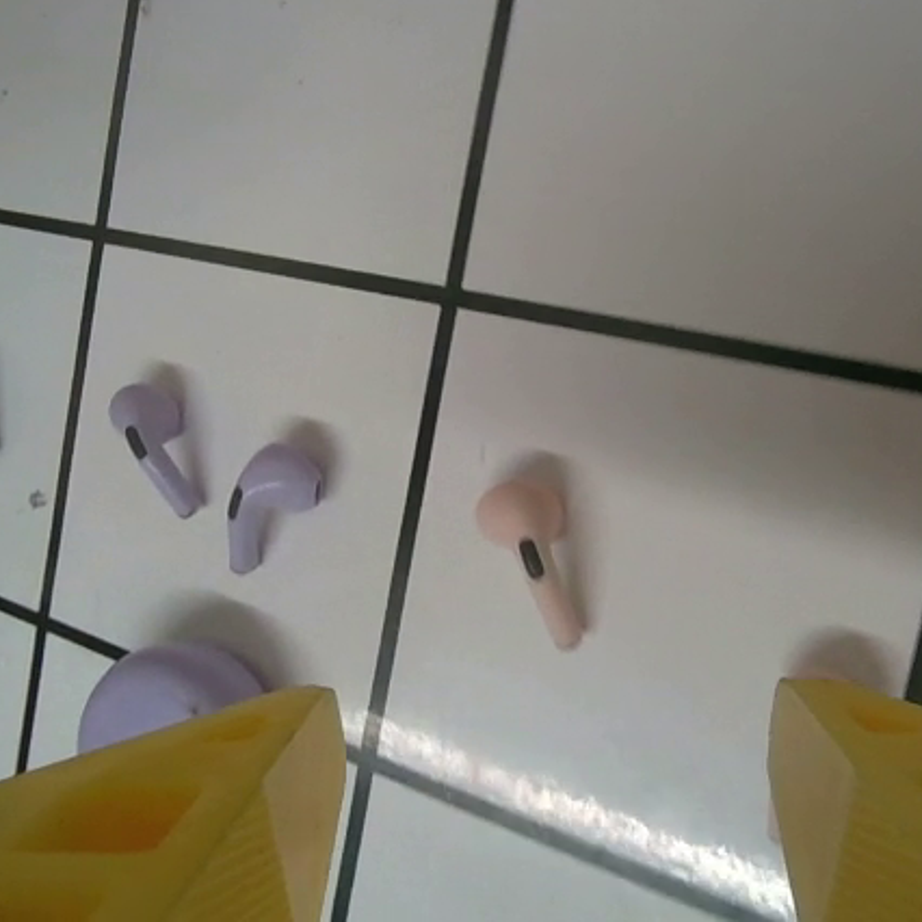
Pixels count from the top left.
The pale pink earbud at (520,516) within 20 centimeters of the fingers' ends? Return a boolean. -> True
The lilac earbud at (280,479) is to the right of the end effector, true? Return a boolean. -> False
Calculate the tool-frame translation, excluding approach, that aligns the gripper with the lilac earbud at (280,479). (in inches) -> 2.2 to the left, then 0.8 down
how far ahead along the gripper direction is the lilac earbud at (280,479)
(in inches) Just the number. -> 3.4
